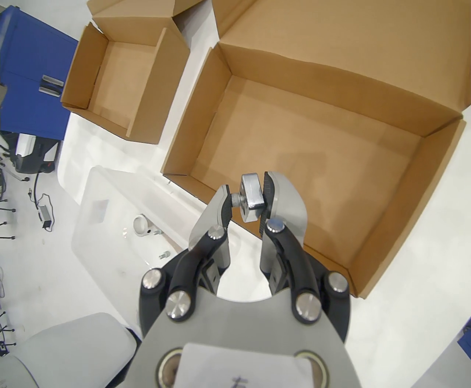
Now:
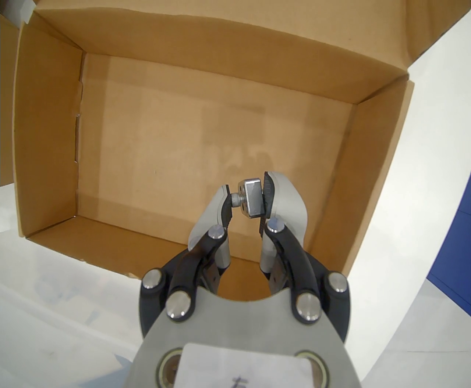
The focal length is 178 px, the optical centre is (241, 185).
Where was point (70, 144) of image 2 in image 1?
[205, 128]
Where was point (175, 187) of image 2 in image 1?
[264, 171]
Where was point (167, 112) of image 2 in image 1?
[274, 120]
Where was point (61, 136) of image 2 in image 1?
[203, 121]
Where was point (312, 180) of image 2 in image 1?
[376, 189]
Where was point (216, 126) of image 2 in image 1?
[307, 135]
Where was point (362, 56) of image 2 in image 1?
[427, 100]
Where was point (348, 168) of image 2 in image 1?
[409, 182]
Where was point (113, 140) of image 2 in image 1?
[232, 132]
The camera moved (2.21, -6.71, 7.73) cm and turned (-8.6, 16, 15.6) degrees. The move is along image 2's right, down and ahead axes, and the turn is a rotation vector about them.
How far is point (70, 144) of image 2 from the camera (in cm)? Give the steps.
Same point in image 1: (205, 128)
Lens distortion: too large to triangulate
Depth ≈ 18.8 cm
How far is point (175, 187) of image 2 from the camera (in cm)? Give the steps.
Same point in image 1: (264, 171)
Lens distortion: small
With the camera's turn undone = (264, 171) rotated by (8.6, -16, -15.6) degrees = (206, 145)
Shift in y = 145 - 187 = -42 px
Pixels from centre = 145 - 185 = -40 px
Depth = (focal length * move down - pixels from centre * move ahead) / shift = (178 * (-6.71) - (-40) * 7.73) / (-42) = (-1194.38 - (-309.2)) / (-42) = -885.18 / (-42) = 21.1 cm
